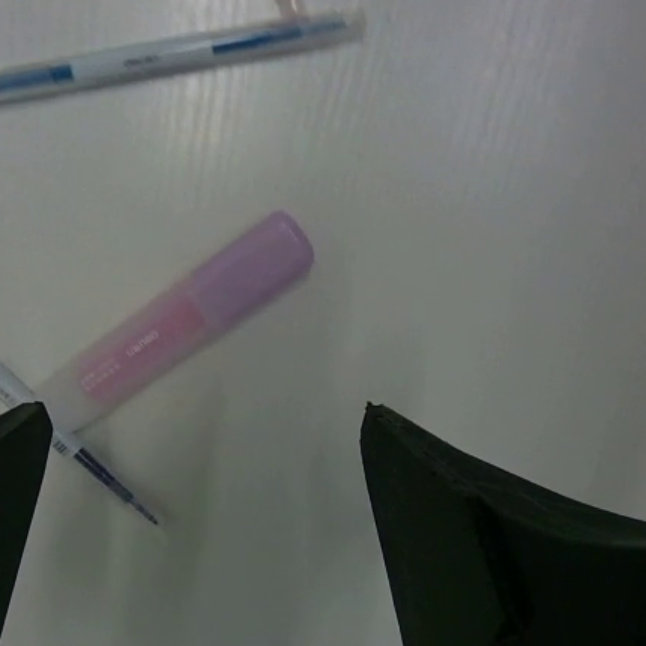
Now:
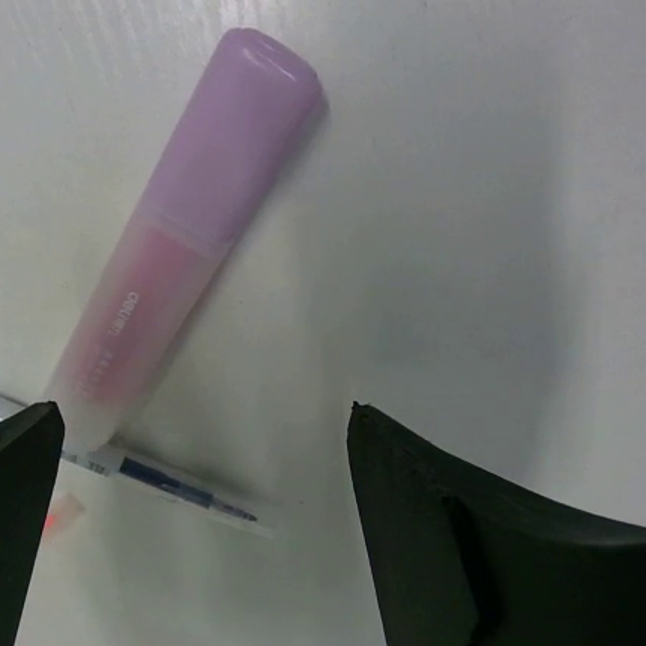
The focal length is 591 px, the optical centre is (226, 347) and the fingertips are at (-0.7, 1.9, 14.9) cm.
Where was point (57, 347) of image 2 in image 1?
[75, 350]
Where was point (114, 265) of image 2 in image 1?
[150, 310]
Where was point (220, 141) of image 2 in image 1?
[249, 264]
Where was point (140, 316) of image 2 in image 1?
[152, 348]
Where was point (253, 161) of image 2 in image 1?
[264, 282]
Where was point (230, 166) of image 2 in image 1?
[250, 279]
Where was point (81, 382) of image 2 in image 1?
[87, 378]
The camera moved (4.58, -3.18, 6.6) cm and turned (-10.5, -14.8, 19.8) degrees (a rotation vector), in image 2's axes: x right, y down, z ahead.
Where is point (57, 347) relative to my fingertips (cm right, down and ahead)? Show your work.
In image 1: (75, 350)
Lens distortion: small
Corrected for the turn = (75, 350) rotated by (10.5, 14.8, -19.8) degrees = (219, 268)
Disparity in x = 219 - 57 = 162 px
Pixels from centre = 219 - 226 = -7 px
Depth = (focal length · move right - pixels from centre · move ahead) / disparity = (591 · 4.58 - (-7) · 6.6) / 162 = (2706.78 - (-46.2)) / 162 = 2752.98 / 162 = 17.0 cm
Right of the camera = (x - centre x) · depth / focal length = (57 - 226) · 17.0 / 591 = -4.9 cm
Down from the camera = (y - centre y) · depth / focal length = (347 - 347) · 17.0 / 591 = 0.0 cm
From the fingertips = (right, down, depth) - fingertips = (-4.9, 0.0, 17.0) - (-0.7, 1.9, 14.9) = (-4.2, -1.9, 2.1) cm
Would closing now pinch that exact spot? no
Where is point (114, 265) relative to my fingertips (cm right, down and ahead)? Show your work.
In image 1: (150, 310)
Lens distortion: small
Corrected for the turn = (150, 310) rotated by (10.5, 14.8, -19.8) degrees = (274, 203)
Disparity in x = 274 - 114 = 160 px
Pixels from centre = 274 - 226 = 48 px
Depth = (focal length · move right - pixels from centre · move ahead) / disparity = (591 · 4.58 - 48 · 6.6) / 160 = (2706.78 - 316.8) / 160 = 2389.98 / 160 = 14.9 cm
Right of the camera = (x - centre x) · depth / focal length = (114 - 226) · 14.9 / 591 = -2.8 cm
Down from the camera = (y - centre y) · depth / focal length = (265 - 347) · 14.9 / 591 = -2.1 cm
From the fingertips = (right, down, depth) - fingertips = (-2.8, -2.1, 14.9) - (-0.7, 1.9, 14.9) = (-2.1, -4.0, 0.0) cm
Would closing now pinch that exact spot? no
